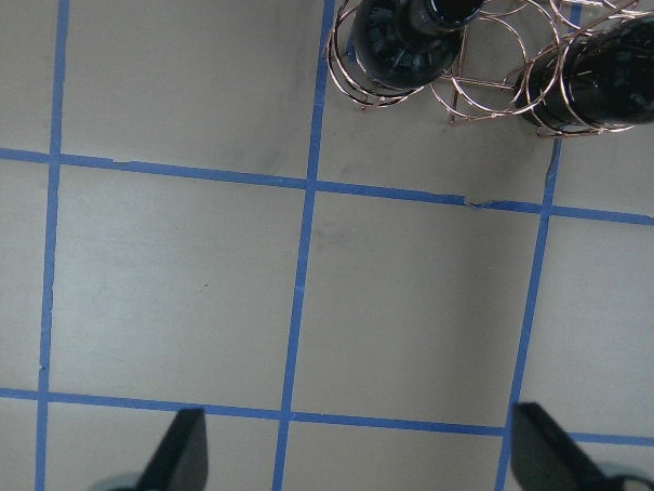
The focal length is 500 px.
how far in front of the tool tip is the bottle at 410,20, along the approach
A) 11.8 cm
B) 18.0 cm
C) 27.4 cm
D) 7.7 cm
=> A
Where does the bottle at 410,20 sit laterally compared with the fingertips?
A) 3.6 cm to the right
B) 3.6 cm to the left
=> A
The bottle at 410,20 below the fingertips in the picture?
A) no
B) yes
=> A
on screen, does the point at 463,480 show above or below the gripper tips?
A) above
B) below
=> B
